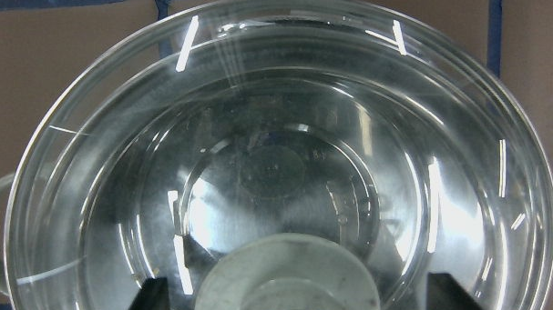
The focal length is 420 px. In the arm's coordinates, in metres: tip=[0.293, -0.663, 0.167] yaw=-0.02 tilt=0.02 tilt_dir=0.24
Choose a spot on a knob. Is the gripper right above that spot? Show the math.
Knob: pixel (283, 295)
Spot straight below the gripper: (294, 284)
Gap right in the picture ≈ -0.005 m
Gap up in the picture ≈ 0.005 m, ignoring height (the point only appears below the landing spot because of the viewpoint)
Picture right, in the arm's axes = (cos(yaw), sin(yaw)) = (cos(-0.02), sin(-0.02)) = (1.000, -0.020)
Picture up, in the arm's axes = (-sin(yaw), cos(yaw)) = (0.020, 1.000)
Move = gap right * picture right + gap up * picture up = -0.005 * (1.000, -0.020) + 0.005 * (0.020, 1.000) = (-0.005, 0.005) m
New position = tip + move = (0.293, -0.663) + (-0.005, 0.005) = (0.288, -0.658) m
Distance to move = sqrt((-0.005)^2 + 0.005^2) = 0.007 m
Lined up (within 0.02 m)? 0.007 < 0.02, so yes
